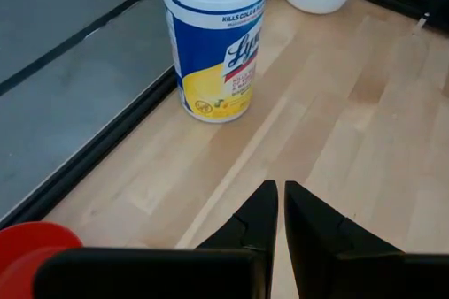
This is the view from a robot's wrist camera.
Is the red bowl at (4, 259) still farther away than 6cm along the line the tool tip is pointing?
(1) No
(2) Yes
-> (2) Yes
Sideways and up-down adjustment to point the claw at the red bowl?
(1) right by 25.9cm, down by 15.2cm
(2) right by 25.9cm, up by 15.2cm
(3) left by 25.9cm, up by 15.2cm
(4) left by 25.9cm, down by 15.2cm
-> (4) left by 25.9cm, down by 15.2cm
